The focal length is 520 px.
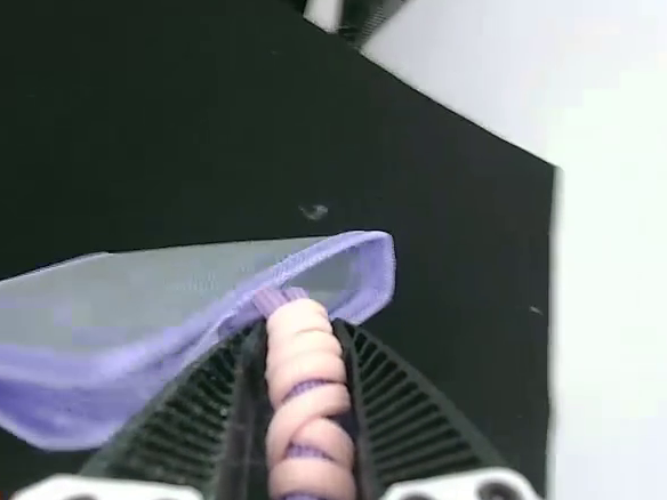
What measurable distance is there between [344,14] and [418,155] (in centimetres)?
64.7

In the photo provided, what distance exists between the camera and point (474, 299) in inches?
18.58

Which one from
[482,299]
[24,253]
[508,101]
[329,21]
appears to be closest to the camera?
[24,253]

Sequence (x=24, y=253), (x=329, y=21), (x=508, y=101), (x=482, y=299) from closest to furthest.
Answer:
1. (x=24, y=253)
2. (x=482, y=299)
3. (x=508, y=101)
4. (x=329, y=21)

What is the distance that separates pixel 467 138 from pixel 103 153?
1.106 feet

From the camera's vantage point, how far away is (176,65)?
391 mm

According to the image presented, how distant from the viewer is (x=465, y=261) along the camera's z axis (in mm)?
476

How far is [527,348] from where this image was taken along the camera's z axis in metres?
0.492

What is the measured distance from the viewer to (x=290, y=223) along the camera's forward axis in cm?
40.2

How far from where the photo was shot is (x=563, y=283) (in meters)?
0.543

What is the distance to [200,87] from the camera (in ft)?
1.298

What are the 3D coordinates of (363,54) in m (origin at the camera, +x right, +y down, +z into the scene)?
(0.028, -0.182, 0.481)

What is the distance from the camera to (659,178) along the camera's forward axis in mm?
479

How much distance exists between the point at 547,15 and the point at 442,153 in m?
0.286

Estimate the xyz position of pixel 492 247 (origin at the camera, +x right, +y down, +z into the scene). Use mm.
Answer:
(154, -3, 500)

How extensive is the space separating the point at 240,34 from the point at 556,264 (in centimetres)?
38.6

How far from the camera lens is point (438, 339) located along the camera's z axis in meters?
0.442

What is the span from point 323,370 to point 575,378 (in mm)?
478

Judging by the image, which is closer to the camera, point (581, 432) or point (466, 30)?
point (581, 432)

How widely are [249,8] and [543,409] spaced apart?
1.452ft

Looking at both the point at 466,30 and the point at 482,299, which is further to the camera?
the point at 466,30

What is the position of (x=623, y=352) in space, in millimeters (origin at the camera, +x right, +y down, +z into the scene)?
(269, 95, 481)
